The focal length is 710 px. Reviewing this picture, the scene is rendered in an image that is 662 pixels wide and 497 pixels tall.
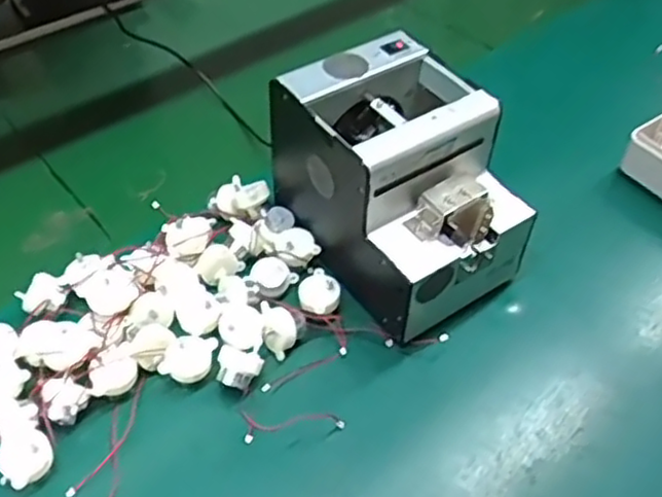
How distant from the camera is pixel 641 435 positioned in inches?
19.67

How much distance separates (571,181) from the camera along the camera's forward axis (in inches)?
49.07

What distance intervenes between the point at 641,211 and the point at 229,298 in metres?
0.396

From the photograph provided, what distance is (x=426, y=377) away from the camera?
52.8cm

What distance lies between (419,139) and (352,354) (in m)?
0.168

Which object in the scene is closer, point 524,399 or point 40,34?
point 524,399

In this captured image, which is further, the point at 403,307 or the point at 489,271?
the point at 489,271

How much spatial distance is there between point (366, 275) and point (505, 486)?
17.7 cm

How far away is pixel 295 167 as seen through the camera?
56.5 centimetres

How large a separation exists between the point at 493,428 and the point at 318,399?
12.8 centimetres

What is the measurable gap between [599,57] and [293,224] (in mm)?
531

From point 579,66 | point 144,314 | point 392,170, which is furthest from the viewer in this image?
point 579,66

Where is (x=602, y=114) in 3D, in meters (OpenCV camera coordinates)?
(0.410, -0.202, 1.064)

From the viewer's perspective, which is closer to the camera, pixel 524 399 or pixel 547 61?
pixel 524 399

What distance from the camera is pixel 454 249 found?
512 millimetres

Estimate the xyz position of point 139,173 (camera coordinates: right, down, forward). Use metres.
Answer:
(-0.193, -0.075, 0.711)

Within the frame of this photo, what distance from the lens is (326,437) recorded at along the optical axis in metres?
0.497

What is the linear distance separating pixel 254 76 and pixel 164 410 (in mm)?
533

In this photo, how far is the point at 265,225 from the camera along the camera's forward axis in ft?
1.950

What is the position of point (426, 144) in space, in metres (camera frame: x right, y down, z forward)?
(0.066, -0.072, 0.491)

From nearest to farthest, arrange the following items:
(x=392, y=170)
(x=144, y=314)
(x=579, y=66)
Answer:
(x=392, y=170) → (x=144, y=314) → (x=579, y=66)

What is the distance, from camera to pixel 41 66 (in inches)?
38.42

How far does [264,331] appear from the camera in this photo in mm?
529
